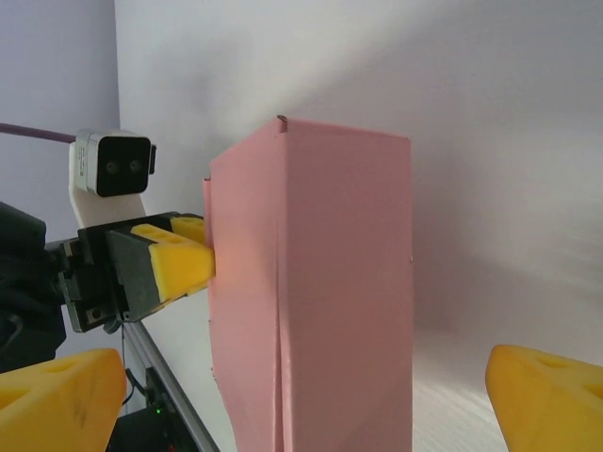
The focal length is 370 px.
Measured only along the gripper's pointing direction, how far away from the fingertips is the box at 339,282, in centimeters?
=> 1.0 cm
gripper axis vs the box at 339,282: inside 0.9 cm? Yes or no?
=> no
